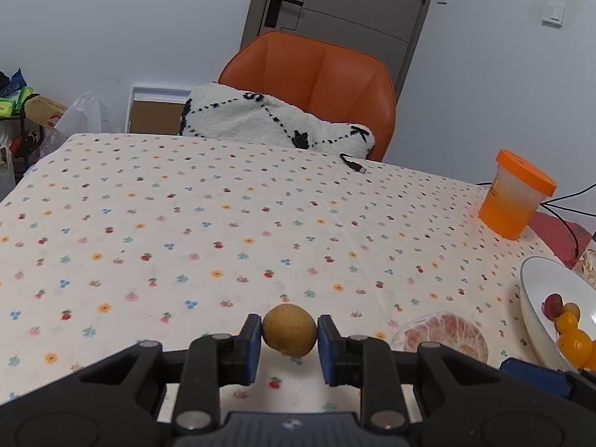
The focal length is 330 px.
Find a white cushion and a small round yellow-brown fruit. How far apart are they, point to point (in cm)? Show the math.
White cushion: at (276, 123), depth: about 73.1 cm
Small round yellow-brown fruit: at (289, 335), depth: about 13.8 cm
Offset across the image: about 32.1 cm
Depth offset = 73.1 - 13.8 = 59.3 cm
Distance = sqrt(offset across the image^2 + depth offset^2) = sqrt(32.1^2 + 59.3^2) = 67.4 cm
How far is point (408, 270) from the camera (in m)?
0.28
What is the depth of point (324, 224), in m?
0.30
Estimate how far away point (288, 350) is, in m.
0.14
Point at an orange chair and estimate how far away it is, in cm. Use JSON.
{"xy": [317, 76], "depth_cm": 81.1}
